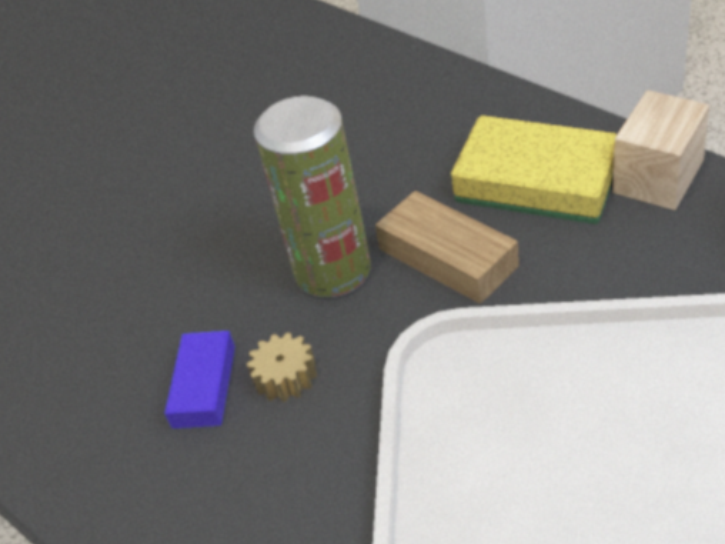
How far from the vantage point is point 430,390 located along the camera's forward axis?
24.99 inches

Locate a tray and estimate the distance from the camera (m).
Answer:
(662,453), 0.578 m

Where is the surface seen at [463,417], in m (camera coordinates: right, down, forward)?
(0.060, 0.087, 0.617)

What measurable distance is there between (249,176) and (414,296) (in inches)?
7.49

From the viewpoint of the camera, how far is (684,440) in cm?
58.1

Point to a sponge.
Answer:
(535,169)

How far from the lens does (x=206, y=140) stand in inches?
33.46

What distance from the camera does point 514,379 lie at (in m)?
0.631

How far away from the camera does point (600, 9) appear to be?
1.618m

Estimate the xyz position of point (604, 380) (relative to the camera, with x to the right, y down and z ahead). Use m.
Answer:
(0.147, 0.066, 0.619)

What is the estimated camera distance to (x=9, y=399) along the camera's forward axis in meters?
0.687

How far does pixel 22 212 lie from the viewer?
0.819 m

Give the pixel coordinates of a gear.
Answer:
[283,367]

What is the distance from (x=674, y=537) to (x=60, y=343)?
0.417 m

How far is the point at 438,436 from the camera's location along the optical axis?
61.0 centimetres
